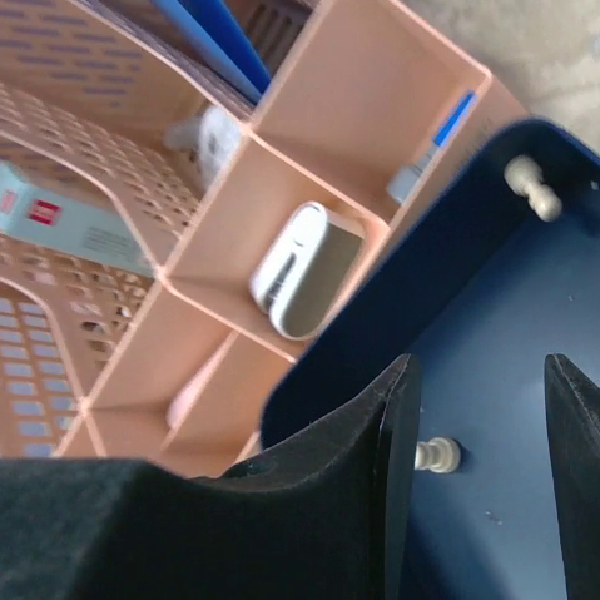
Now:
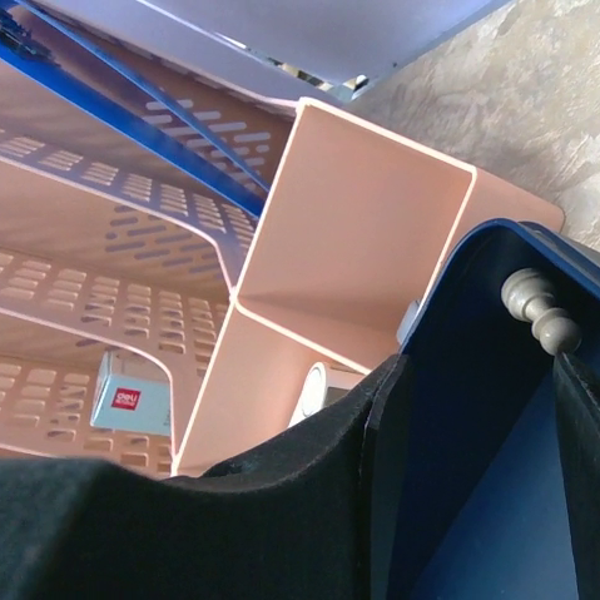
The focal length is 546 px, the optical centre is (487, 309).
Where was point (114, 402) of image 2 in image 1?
[32, 214]
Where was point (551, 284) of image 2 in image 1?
[542, 170]
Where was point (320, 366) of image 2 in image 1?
[317, 206]
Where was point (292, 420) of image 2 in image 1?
[272, 250]
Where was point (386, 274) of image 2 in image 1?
[372, 139]
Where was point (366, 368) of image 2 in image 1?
[370, 212]
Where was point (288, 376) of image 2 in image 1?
[277, 211]
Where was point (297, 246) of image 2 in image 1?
[311, 97]
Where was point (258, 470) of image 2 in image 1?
on the gripper
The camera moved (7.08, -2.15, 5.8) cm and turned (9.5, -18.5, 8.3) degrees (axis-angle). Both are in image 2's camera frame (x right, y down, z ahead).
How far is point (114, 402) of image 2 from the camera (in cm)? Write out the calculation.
Same point in image 1: (32, 214)
Lens distortion: too large to triangulate
Depth ≈ 32.1 cm
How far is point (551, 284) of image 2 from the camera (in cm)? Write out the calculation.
Same point in image 1: (542, 170)
Lens distortion: small
Corrected for the turn = (542, 170) rotated by (-9.5, 18.5, -8.3) degrees = (712, 236)
Disparity in x = 712 - 551 = 161 px
Pixels from centre = 712 - 487 = 225 px
Depth = (focal length * move right - pixels from centre * move ahead) / disparity = (546 * 7.08 - 225 * 5.8) / 161 = (3865.68 - 1305) / 161 = 2560.68 / 161 = 15.9 cm
